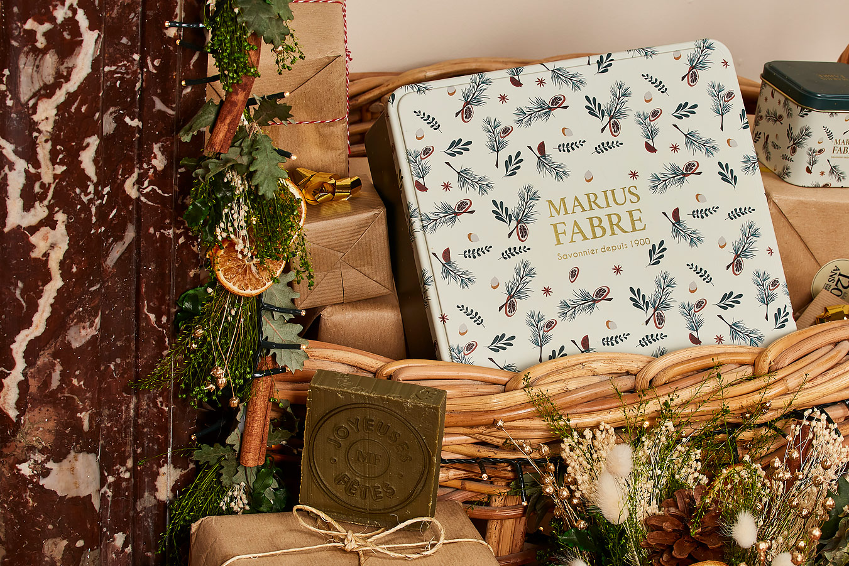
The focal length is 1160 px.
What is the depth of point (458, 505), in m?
0.699
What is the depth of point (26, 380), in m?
0.628
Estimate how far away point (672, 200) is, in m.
0.784
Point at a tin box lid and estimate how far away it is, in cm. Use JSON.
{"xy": [829, 87], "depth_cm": 81.5}
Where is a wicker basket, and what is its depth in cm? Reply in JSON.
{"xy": [752, 375], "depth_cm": 71.2}
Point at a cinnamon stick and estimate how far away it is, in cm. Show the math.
Position in the image: (234, 105)
Edge pixels: (214, 152), (261, 37)
Span in the image = √((261 − 214)² + (152 − 37)²) = 124 px
Actual span ≈ 6.6 cm
Distance = focal length × actual span ÷ span in the image = 1160 × 6.6 ÷ 124 = 61.7 cm
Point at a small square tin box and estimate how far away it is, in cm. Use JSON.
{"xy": [822, 124], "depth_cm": 81.0}
